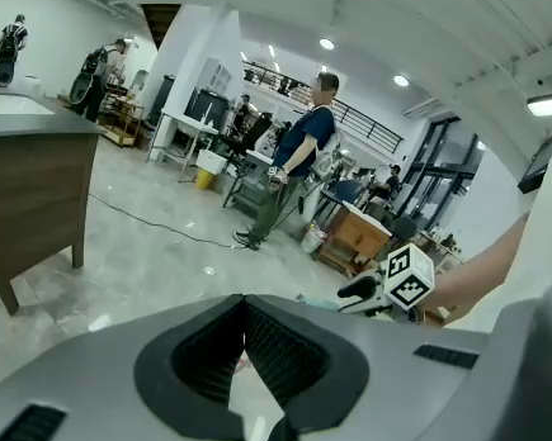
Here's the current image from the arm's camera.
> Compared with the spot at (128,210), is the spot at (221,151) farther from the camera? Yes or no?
Yes.
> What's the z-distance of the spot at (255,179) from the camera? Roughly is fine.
2.5 m.
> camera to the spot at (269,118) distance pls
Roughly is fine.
2.9 m.
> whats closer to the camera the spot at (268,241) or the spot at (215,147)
The spot at (268,241).
